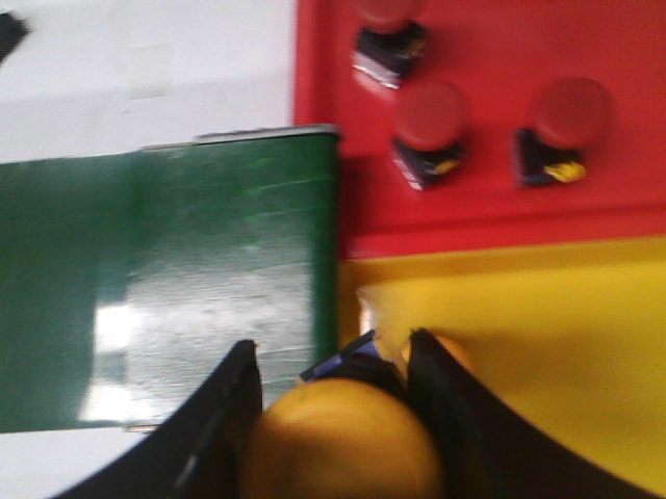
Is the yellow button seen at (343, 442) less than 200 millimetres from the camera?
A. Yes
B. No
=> A.
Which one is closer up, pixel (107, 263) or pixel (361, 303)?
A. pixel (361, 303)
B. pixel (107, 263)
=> B.
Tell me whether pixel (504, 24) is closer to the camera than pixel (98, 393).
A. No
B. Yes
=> A.
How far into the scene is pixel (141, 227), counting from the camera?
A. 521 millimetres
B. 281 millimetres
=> B.
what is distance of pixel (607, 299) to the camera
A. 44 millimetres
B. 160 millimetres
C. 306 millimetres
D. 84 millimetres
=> C.
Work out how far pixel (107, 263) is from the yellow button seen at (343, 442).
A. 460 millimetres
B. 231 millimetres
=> B.
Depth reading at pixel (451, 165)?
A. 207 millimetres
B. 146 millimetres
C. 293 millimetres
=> C.
